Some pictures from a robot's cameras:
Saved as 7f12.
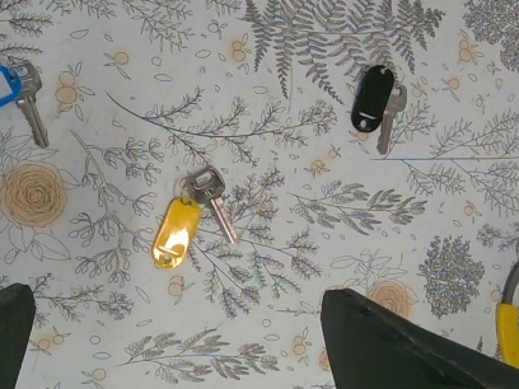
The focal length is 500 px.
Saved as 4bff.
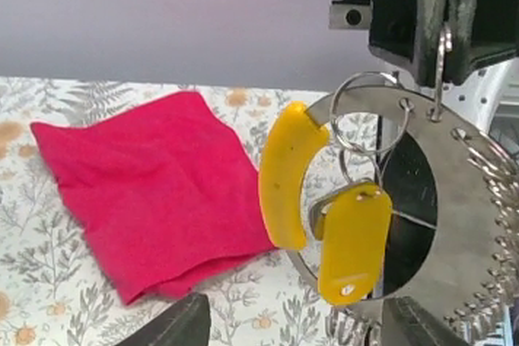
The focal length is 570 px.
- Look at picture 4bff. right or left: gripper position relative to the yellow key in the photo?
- Left
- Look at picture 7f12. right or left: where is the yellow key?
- Left
